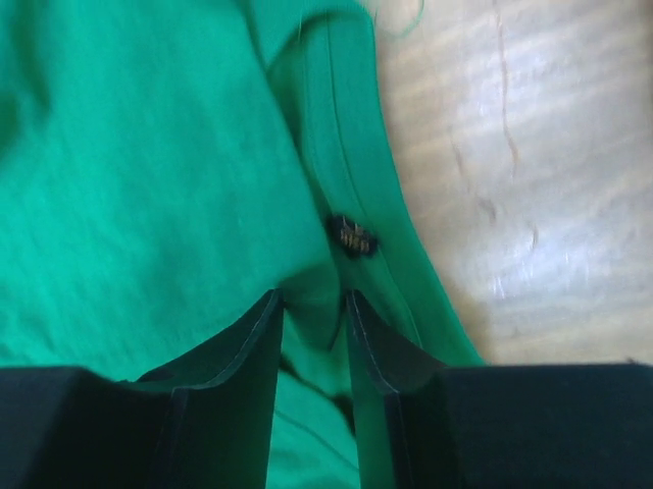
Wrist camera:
please estimate depth for point (482, 141)
Answer in a sentence.
The camera's distance to point (482, 141) comes out to 0.128 meters.

Estimate the distance between the camera and point (564, 65). Answer in a sentence.
The distance from the camera to point (564, 65) is 0.118 meters.

Is the gap between the camera and point (63, 153) smaller than 0.3 meters? Write 1 for yes and 0 for no.
1

How far into the scene is point (40, 183), counting from the camera? Answer in a sentence.
Relative to the camera, point (40, 183) sits at a depth of 0.152 meters.

Point (492, 165) or point (299, 358): which one is nearer the camera? Answer in a sentence.
Of point (492, 165) and point (299, 358), the shallower in depth is point (492, 165).

Measure the straight-line distance from point (564, 65) to point (492, 165). Answer in a sentence.
Between point (564, 65) and point (492, 165), the distance is 0.035 meters.

So how far away from us is point (370, 225) in this picture? Answer in a sentence.
The z-distance from the camera to point (370, 225) is 0.137 meters.

Using depth, how far is point (482, 141) from point (370, 225)? Answer in a sentence.
Measured in 3D, the distance from point (482, 141) to point (370, 225) is 0.045 meters.

